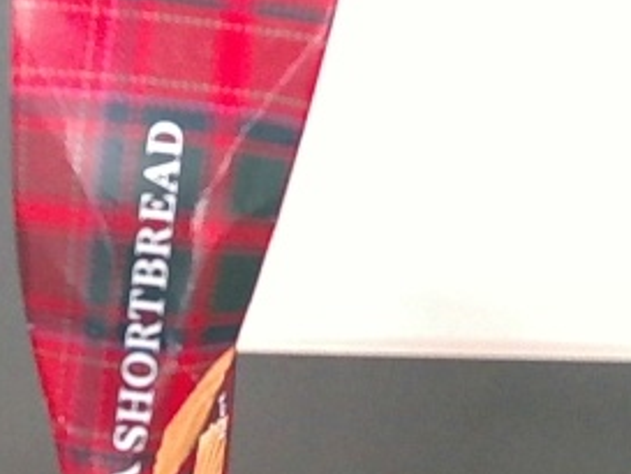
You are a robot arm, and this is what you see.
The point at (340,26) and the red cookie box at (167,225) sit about 38.3 centimetres from each other.
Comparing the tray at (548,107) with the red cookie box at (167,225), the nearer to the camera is the red cookie box.
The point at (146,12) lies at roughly 10.2 centimetres from the camera.
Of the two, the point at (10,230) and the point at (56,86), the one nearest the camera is the point at (56,86).
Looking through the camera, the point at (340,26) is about 47.1 centimetres away.
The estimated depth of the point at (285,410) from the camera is 50.5 centimetres.
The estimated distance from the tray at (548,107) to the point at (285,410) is 21.7 centimetres.
